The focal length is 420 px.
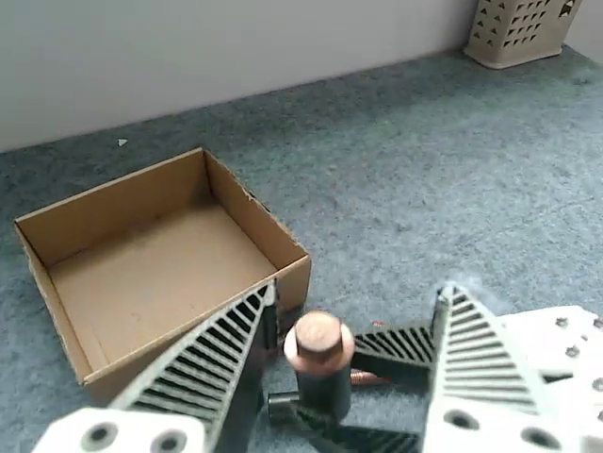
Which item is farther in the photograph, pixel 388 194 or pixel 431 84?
pixel 431 84

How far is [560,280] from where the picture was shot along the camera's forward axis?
34.5 centimetres

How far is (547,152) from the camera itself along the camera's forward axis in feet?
1.519

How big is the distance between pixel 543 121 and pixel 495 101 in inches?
2.39

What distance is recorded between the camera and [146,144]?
0.448 m

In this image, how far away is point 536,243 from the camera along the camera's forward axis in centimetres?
37.1

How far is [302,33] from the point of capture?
0.494 meters

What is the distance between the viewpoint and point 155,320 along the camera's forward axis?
305mm

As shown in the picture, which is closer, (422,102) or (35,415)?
(35,415)

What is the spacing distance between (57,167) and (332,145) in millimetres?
276

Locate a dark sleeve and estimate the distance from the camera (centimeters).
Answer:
(325,389), 13.4 centimeters

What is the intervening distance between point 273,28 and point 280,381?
0.374m

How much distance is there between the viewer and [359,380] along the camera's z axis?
10.93 inches

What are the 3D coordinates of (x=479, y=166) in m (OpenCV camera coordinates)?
(0.184, -0.062, 0.442)

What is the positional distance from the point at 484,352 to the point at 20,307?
1.089 ft

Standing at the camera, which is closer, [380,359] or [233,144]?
[380,359]

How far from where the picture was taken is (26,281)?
328 millimetres

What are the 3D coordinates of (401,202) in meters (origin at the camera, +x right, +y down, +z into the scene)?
(0.095, -0.023, 0.402)
